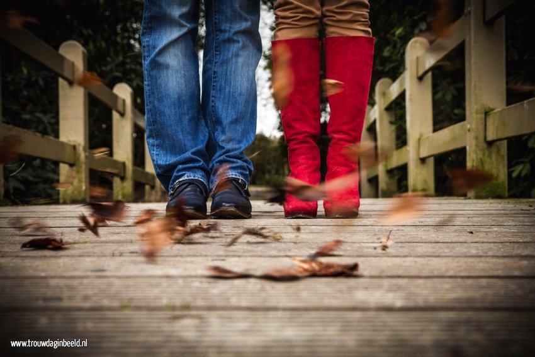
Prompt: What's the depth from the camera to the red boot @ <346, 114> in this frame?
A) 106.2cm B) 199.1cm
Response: B

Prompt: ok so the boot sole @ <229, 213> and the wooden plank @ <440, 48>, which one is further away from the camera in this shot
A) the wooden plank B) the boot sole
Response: A

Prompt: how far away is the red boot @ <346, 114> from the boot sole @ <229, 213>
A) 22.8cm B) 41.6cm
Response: B

